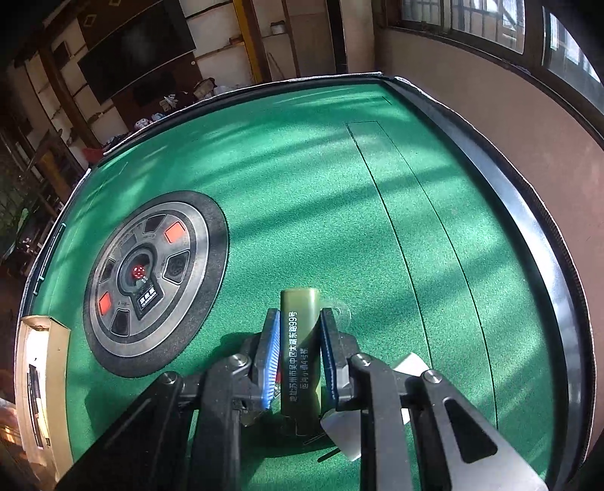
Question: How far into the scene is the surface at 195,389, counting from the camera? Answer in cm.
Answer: About 6.6 centimeters.

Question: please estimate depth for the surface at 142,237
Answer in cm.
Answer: About 23.4 centimeters.

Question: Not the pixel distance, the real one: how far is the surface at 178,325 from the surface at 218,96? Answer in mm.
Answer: About 526 millimeters.

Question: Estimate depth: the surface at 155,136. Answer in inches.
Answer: About 17.0 inches.

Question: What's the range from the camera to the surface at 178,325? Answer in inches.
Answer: About 6.7 inches.

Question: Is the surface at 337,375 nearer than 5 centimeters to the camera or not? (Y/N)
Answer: N.

